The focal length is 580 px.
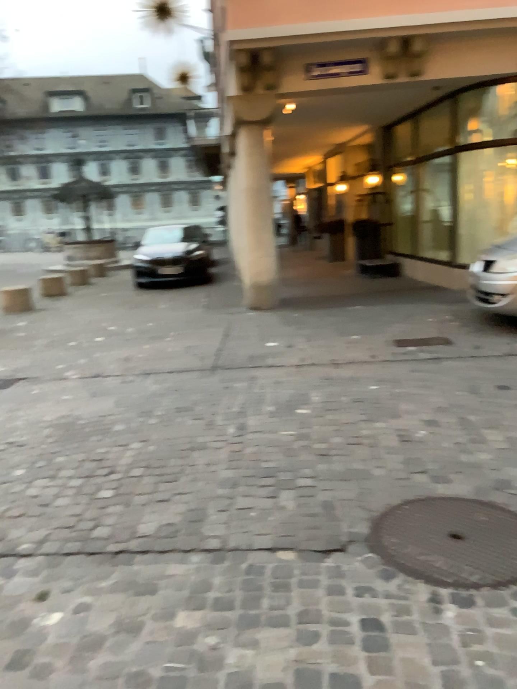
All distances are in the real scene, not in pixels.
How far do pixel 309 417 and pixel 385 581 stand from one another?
5.74 feet

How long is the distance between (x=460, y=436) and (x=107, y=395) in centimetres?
270

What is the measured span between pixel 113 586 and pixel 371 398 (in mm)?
2418

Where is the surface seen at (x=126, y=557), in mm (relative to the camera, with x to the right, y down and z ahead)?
(-554, 933, 2439)

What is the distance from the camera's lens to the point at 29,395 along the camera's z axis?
4.75 metres

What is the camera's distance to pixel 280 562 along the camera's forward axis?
2.33 m

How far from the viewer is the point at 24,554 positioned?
2.53m

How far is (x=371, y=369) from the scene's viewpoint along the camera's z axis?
4887mm

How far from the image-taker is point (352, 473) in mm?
3045

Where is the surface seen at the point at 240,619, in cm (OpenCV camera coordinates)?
(-6, 98, 200)

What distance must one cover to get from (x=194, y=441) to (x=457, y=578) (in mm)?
1868

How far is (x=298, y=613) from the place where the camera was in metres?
2.01

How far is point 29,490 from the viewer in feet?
10.2

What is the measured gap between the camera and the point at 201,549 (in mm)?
2465

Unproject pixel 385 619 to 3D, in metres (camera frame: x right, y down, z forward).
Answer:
(0.43, 0.96, 1.96)

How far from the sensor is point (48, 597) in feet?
7.23

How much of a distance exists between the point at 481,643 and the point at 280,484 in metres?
1.31

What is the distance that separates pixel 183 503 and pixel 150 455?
0.66m
